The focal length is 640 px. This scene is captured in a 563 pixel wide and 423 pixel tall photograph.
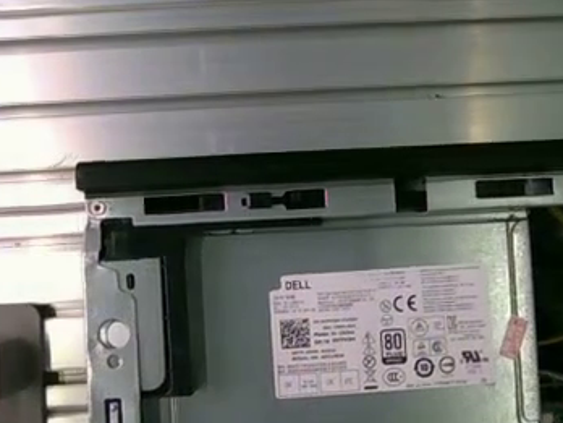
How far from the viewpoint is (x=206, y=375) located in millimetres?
217

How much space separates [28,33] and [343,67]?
0.191 metres

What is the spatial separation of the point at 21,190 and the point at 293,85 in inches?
6.84

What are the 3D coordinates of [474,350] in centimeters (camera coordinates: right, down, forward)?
(6.8, 4.9, 22.4)

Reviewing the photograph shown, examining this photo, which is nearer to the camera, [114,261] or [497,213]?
[114,261]

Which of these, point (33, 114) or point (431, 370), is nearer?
point (431, 370)

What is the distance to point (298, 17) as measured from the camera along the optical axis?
1.307 ft

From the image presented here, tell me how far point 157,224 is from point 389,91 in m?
0.226

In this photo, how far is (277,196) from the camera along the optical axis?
0.216 metres

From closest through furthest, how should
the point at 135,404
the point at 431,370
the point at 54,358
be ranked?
the point at 135,404
the point at 431,370
the point at 54,358

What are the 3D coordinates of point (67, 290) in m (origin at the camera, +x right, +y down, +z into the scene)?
(-0.126, 0.047, 0.371)

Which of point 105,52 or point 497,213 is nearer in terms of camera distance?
point 497,213

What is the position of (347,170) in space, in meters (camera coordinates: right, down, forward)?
(0.022, -0.013, 0.216)

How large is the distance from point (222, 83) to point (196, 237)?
0.625 ft

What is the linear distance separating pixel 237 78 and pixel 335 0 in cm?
7.7

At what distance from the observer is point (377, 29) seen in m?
0.400

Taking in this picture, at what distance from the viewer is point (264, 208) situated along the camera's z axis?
8.46 inches

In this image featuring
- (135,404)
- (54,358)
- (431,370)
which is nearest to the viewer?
(135,404)

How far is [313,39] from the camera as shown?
15.64 inches

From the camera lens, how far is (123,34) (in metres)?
0.391

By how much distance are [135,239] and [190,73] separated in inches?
7.94

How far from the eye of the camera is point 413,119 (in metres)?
0.396

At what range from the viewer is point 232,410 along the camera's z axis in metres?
0.216
